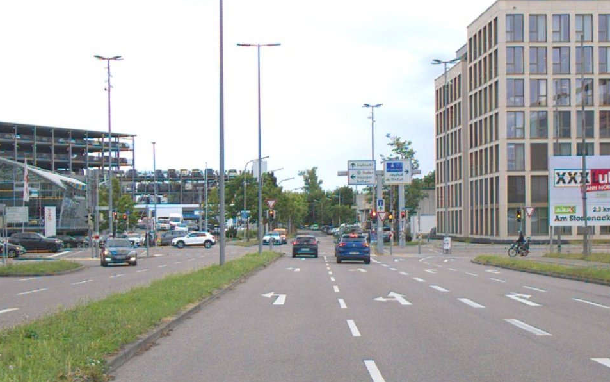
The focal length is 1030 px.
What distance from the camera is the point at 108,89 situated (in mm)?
77530

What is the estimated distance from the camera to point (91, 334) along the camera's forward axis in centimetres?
1345

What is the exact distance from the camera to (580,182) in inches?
2590

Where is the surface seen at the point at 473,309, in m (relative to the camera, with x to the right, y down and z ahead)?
(3.50, 2.35, 21.41)

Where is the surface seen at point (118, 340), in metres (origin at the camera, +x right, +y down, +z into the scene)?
(-2.36, 1.79, 13.01)

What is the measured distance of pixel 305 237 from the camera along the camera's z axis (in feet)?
224

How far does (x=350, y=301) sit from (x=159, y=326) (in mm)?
8724

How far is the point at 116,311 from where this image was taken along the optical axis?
666 inches

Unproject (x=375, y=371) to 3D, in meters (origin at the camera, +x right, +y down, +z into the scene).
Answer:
(0.80, 1.95, 11.67)

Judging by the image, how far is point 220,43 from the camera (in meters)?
37.8

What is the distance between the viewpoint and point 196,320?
1888 cm

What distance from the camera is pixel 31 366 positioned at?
10.0 meters

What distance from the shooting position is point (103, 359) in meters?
11.3
